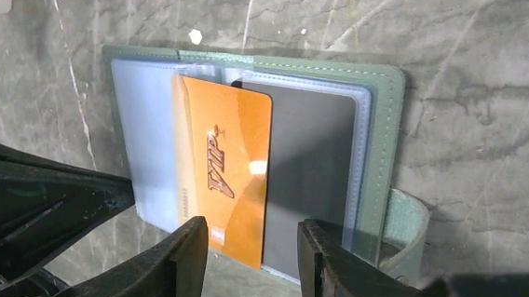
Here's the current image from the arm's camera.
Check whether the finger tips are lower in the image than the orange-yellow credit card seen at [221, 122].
Yes.
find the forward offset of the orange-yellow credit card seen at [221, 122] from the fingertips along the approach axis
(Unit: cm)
3.7 cm from the fingertips.
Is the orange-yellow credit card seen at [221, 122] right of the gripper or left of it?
Pretty sure it's left.
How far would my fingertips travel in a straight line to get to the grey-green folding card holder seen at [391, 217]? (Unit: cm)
5.1 cm from the fingertips.
